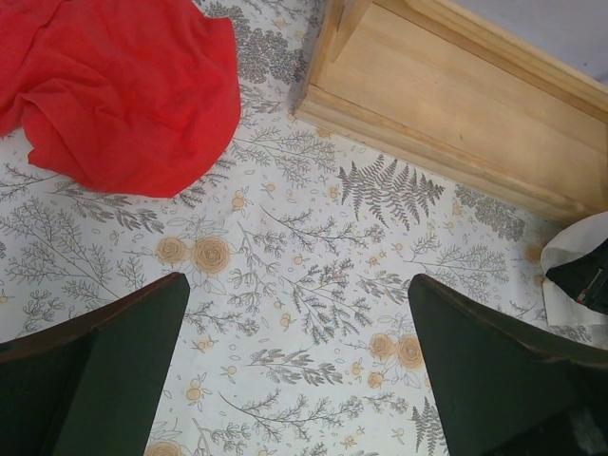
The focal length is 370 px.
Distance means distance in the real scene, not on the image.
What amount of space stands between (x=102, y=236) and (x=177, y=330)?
271 mm

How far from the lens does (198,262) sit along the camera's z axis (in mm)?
385

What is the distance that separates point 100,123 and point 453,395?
0.365 metres

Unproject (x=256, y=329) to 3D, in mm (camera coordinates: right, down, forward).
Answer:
(-53, 101, 390)

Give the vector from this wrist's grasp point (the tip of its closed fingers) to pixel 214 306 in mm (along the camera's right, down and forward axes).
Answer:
(-91, 57, 232)

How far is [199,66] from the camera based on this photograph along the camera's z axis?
1.287 feet

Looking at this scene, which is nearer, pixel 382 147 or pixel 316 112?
pixel 316 112

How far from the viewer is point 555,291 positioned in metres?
0.532

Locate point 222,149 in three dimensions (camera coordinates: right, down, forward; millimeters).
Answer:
(-92, -92, 405)

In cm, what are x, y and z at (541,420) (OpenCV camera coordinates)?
(4.4, 3.5, 6.8)

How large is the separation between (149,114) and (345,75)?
0.830ft

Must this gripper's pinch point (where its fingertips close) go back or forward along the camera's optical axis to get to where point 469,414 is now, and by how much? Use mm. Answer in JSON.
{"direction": "back", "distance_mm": 53}

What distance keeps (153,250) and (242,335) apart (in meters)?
0.127

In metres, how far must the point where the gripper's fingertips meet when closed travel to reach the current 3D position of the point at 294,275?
0.267

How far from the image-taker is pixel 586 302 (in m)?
0.438

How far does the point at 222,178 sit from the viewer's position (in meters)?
0.410

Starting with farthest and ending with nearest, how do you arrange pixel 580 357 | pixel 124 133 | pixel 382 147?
1. pixel 382 147
2. pixel 124 133
3. pixel 580 357

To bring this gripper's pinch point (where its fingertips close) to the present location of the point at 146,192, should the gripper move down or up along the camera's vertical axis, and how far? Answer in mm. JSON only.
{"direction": "up", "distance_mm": 60}

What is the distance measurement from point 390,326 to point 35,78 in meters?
0.440

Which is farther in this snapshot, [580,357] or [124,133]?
[124,133]

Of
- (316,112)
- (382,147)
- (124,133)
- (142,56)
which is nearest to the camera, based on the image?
(124,133)

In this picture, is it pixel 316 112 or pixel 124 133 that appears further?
pixel 316 112

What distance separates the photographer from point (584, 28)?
0.598 meters

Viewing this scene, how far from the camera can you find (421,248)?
475 millimetres

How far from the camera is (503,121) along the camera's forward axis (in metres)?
0.560

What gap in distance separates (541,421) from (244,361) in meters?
0.344

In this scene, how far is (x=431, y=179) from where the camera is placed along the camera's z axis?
1.646 feet
